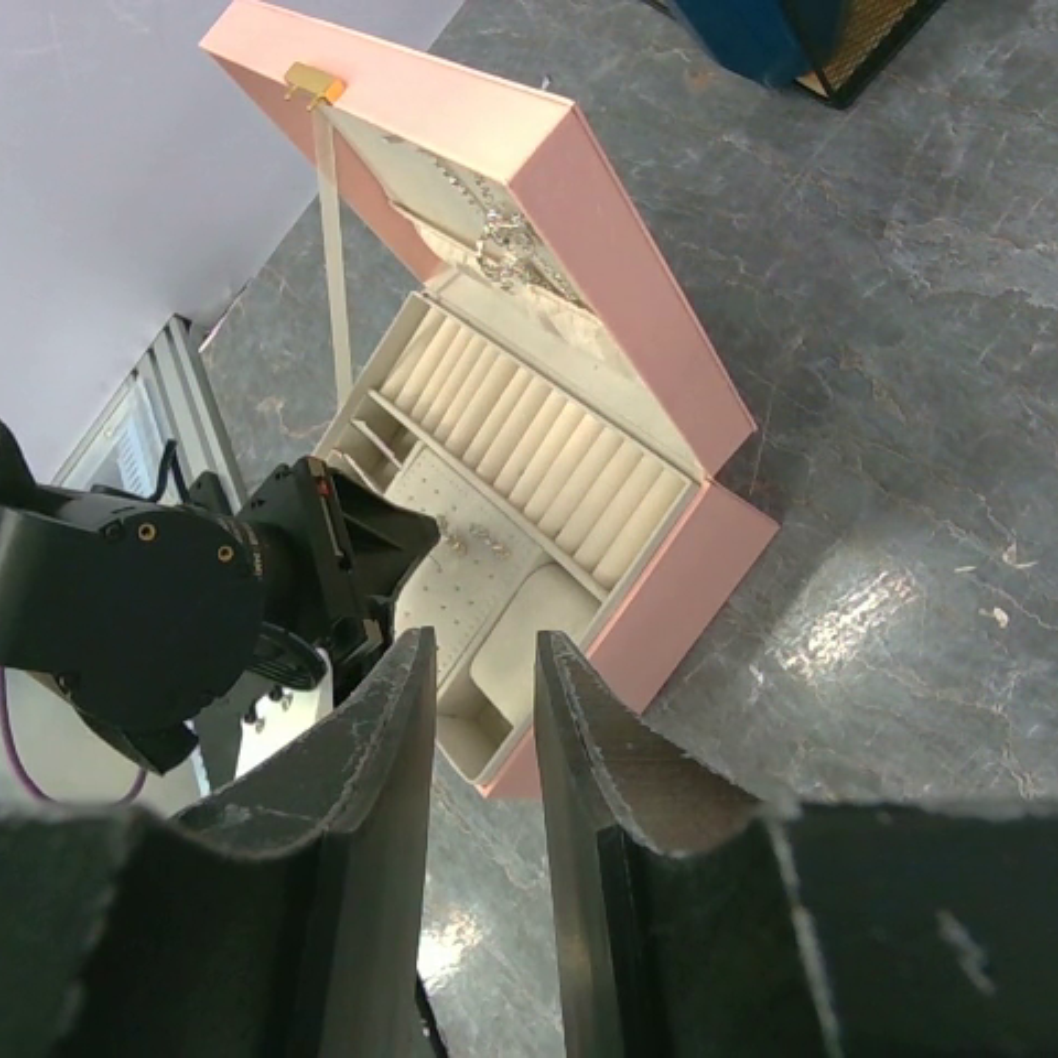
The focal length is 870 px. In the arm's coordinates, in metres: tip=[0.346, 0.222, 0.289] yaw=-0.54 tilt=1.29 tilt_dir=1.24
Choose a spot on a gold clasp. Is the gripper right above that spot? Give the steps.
Gold clasp: at (316, 82)
Spot straight below the gripper: (882, 760)
Offset right in the picture: about -0.086 m
Offset up in the picture: about 0.208 m
Picture right, in the arm's axes = (cos(yaw), sin(yaw)) = (cos(-0.54), sin(-0.54)) = (0.858, -0.514)
Picture up, in the arm's axes = (-sin(yaw), cos(yaw)) = (0.514, 0.858)
Move = offset right * picture right + offset up * picture up = -0.086 * (0.858, -0.514) + 0.208 * (0.514, 0.858) = (0.033, 0.223) m
Target = tip + move = (0.346, 0.222) + (0.033, 0.223) = (0.379, 0.445) m
Distance to move = sqrt(0.033^2 + 0.223^2) = 0.225 m
Lined up (within 0.02 m)? 0.225 >= 0.02, so no
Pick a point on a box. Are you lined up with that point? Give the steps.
Box: at (541, 402)
Spot straight below the gripper: (882, 760)
Offset right in the picture: about -0.117 m
Offset up in the picture: about 0.176 m
Picture right, in the arm's axes = (cos(yaw), sin(yaw)) = (cos(-0.54), sin(-0.54)) = (0.858, -0.514)
Picture up, in the arm's axes = (-sin(yaw), cos(yaw)) = (0.514, 0.858)
Move = offset right * picture right + offset up * picture up = -0.117 * (0.858, -0.514) + 0.176 * (0.514, 0.858) = (-0.010, 0.211) m
Target = tip + move = (0.346, 0.222) + (-0.010, 0.211) = (0.336, 0.433) m
Distance to move = sqrt((-0.010)^2 + 0.211^2) = 0.211 m
Lined up (within 0.02 m)? 0.211 >= 0.02, so no
